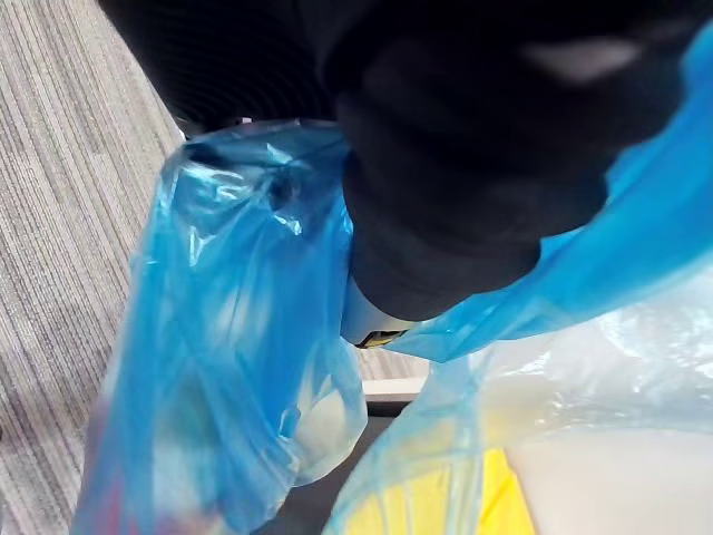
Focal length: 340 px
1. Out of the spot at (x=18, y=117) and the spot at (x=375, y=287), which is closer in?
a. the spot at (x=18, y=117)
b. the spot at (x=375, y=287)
b
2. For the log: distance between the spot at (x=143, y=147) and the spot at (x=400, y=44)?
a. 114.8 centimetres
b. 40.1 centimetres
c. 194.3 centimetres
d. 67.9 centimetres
d
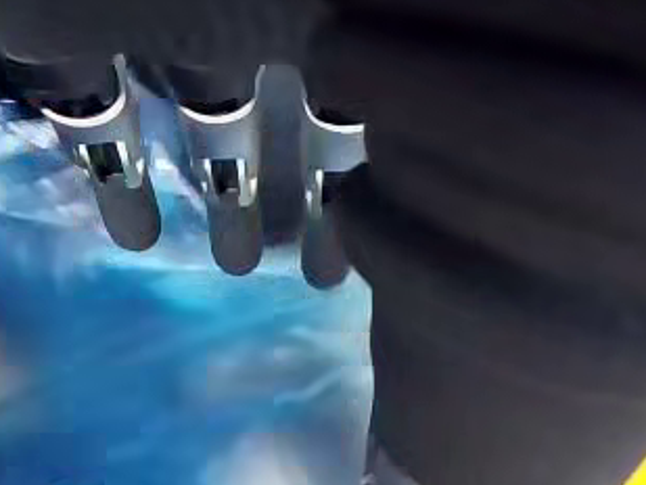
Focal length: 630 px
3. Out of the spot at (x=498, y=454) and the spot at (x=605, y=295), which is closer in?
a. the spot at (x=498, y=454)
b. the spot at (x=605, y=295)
b
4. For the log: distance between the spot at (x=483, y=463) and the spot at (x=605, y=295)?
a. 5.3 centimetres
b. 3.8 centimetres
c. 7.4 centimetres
b
